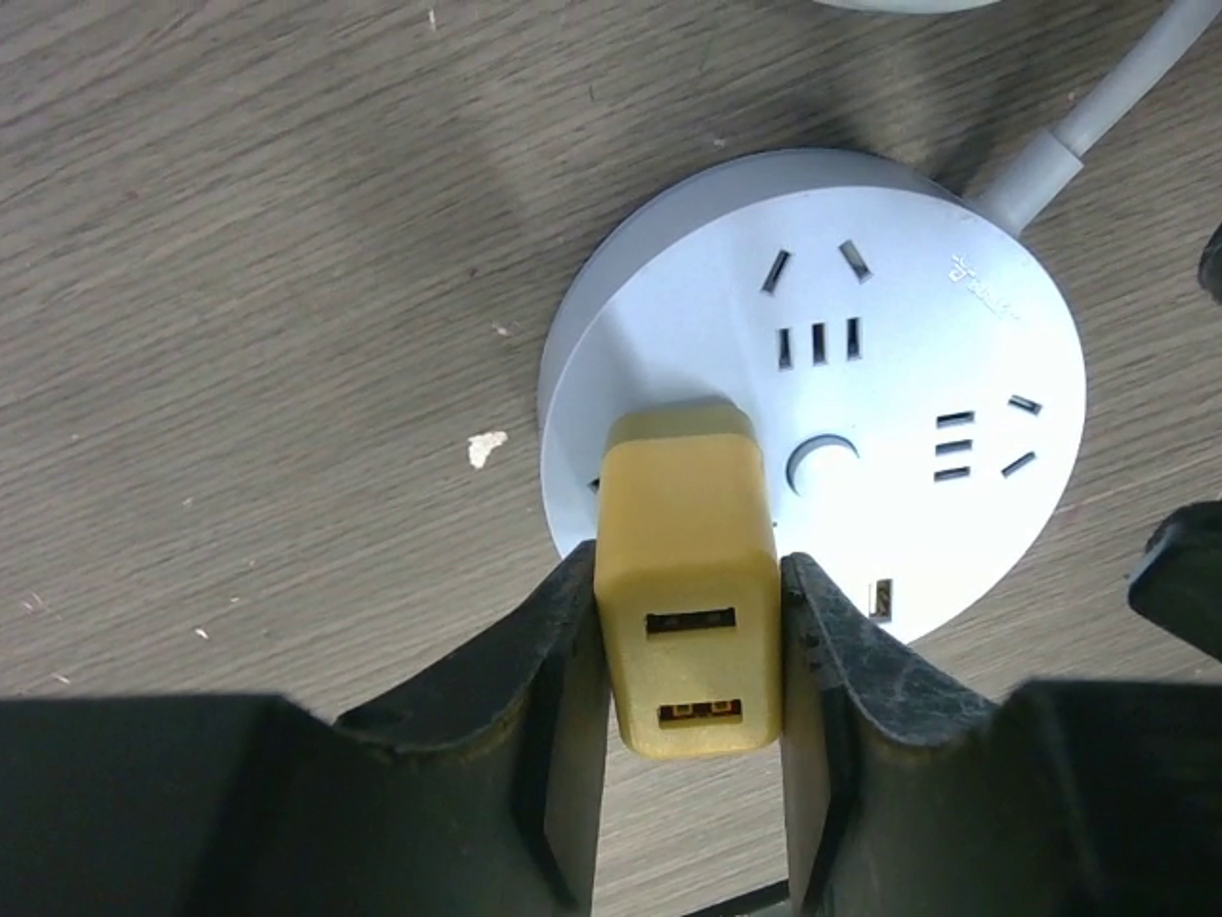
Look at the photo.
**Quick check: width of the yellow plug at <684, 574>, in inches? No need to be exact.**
1 inch.

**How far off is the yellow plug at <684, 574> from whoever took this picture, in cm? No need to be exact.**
11 centimeters.

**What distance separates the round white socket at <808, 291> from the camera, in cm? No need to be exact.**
14 centimeters.

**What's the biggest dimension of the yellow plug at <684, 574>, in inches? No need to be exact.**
2 inches.

